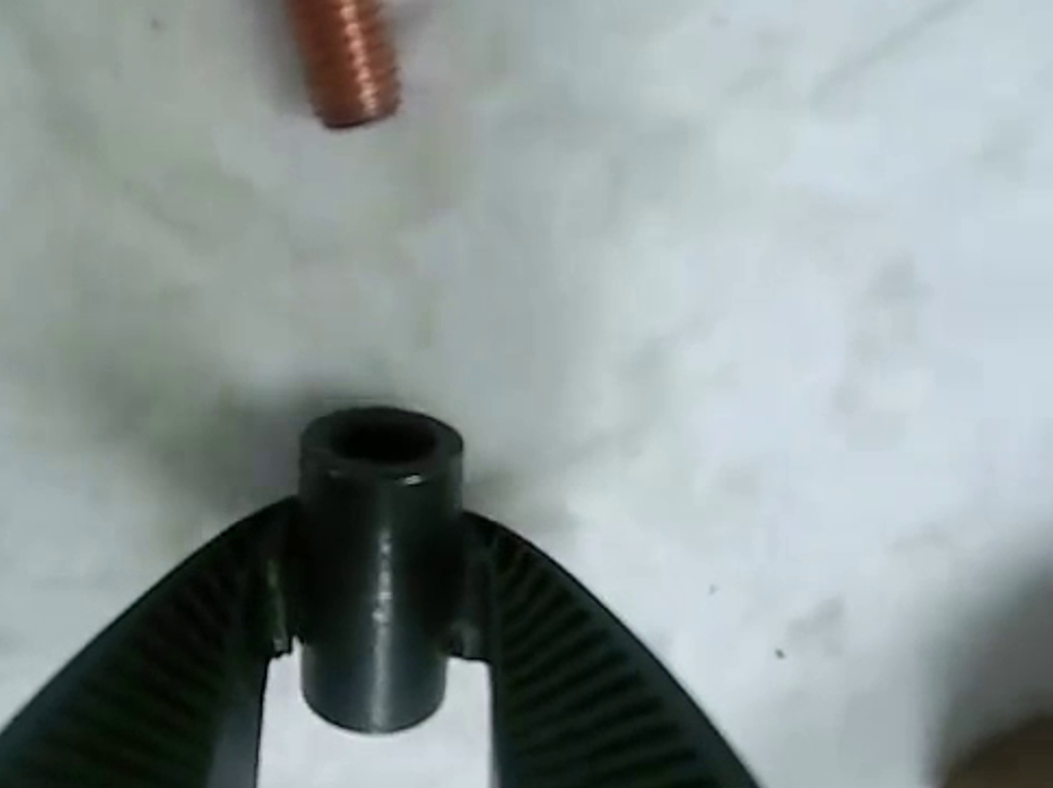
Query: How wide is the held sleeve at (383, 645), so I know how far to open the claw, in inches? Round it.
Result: Something like 1 in.
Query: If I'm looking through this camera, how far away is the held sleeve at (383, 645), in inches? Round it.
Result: Somewhere near 4 in.
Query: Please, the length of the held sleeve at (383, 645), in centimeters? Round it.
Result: Around 4 cm, longest side.
